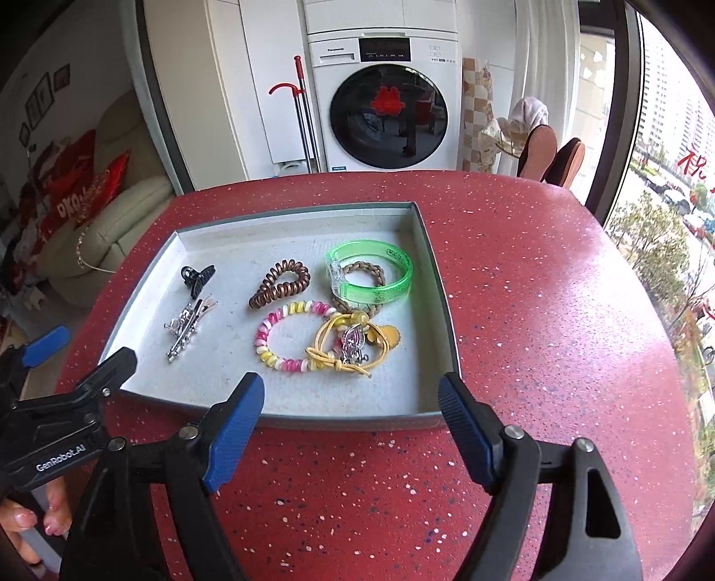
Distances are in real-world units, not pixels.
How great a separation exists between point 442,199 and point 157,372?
384mm

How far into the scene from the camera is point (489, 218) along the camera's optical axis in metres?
0.300

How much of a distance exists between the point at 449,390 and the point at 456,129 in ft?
4.157

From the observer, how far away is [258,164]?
1037mm

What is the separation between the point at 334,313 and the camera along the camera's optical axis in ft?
0.695

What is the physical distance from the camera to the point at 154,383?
19.3cm

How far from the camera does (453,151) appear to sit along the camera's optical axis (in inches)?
41.65

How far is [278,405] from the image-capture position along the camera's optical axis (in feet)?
0.582

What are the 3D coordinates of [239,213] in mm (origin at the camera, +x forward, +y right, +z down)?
(364, -161, -134)

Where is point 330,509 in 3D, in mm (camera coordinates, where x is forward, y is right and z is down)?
(133, -12, 123)

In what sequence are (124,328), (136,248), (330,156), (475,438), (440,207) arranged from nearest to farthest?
(475,438) → (124,328) → (440,207) → (136,248) → (330,156)

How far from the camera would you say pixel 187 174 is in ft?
2.954

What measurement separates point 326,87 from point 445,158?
61.8 centimetres

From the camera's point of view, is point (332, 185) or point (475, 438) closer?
point (475, 438)

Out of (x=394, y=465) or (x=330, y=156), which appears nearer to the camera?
(x=394, y=465)

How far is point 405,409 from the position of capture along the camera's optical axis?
16.8cm

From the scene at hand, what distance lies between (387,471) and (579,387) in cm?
16.6
